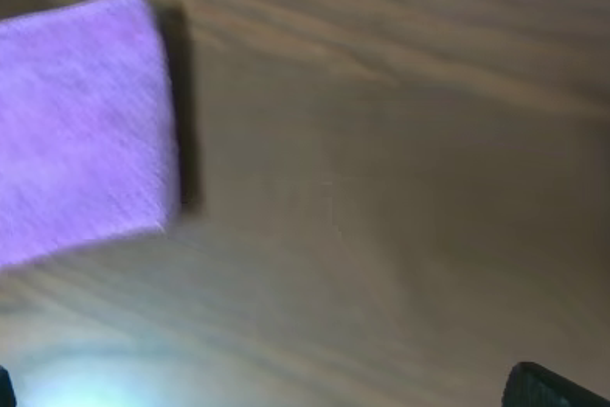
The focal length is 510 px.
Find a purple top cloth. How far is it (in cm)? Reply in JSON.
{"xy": [27, 120], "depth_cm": 27.0}
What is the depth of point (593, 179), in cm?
26.4
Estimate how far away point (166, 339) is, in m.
0.274
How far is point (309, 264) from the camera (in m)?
0.273
